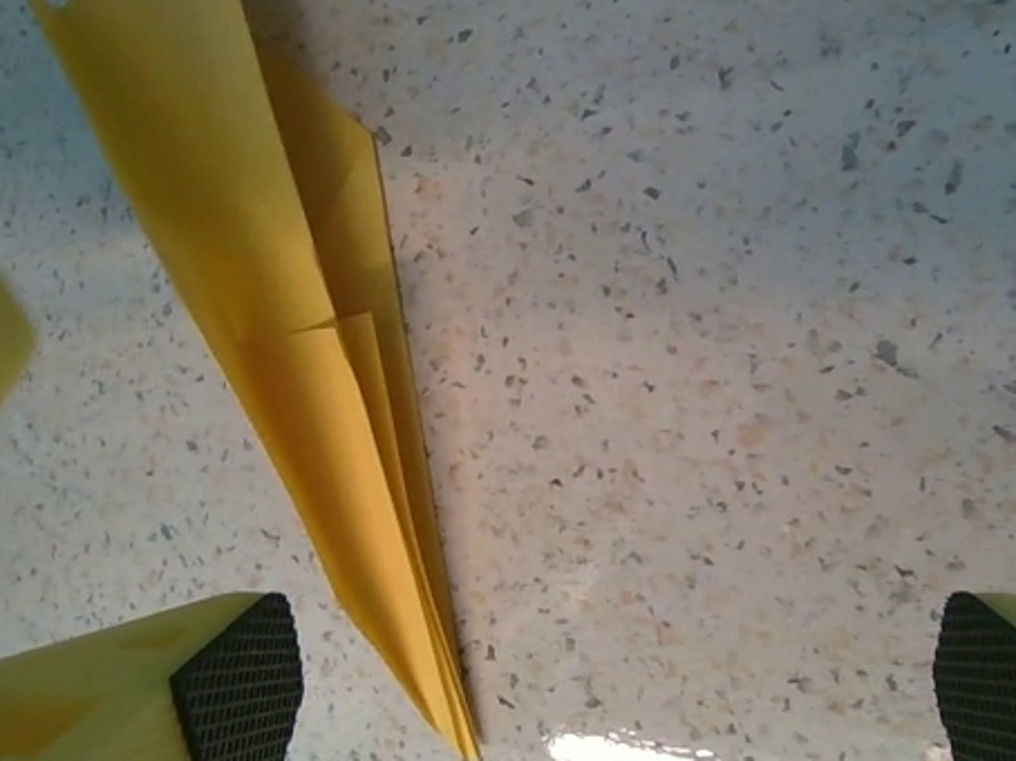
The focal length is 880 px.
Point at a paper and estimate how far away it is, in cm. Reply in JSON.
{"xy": [251, 180], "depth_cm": 18.2}
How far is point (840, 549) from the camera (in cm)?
14.3
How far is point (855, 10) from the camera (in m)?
0.138
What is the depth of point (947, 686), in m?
0.091
